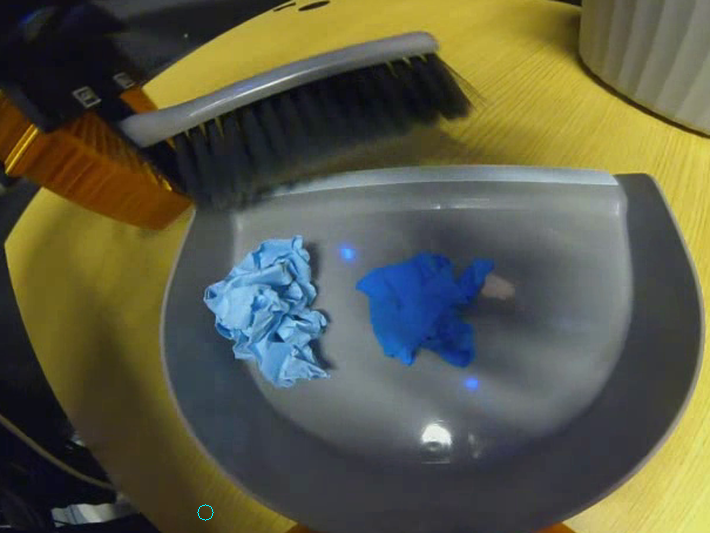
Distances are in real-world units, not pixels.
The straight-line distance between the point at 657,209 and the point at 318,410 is 16.6 cm.
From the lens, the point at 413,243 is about 15.6 cm away.
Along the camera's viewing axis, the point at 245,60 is 31.3 cm out.
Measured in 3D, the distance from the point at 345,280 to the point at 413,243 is 3.4 cm.
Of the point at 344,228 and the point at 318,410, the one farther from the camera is the point at 344,228.
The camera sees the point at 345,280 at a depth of 16.1 cm.
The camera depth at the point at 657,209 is 11.2 cm.
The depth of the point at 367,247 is 16.2 cm.
